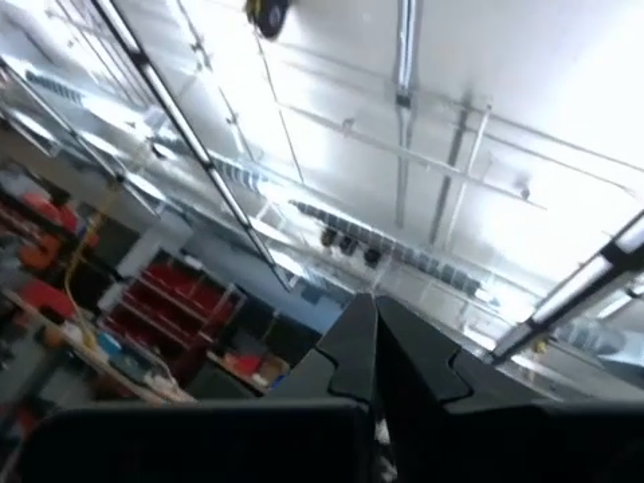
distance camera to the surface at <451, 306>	4.488 m
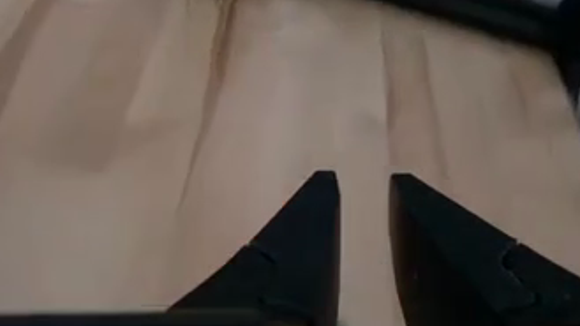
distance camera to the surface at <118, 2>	0.443 m
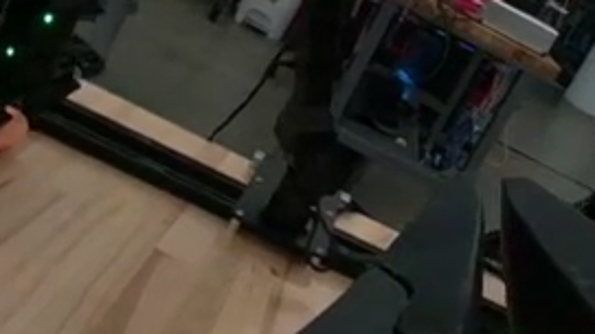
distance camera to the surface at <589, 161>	4.902 m
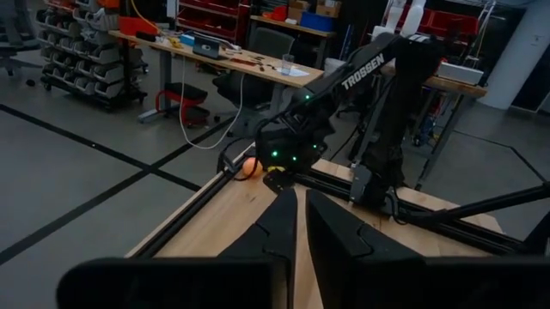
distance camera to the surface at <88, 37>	2.531 m
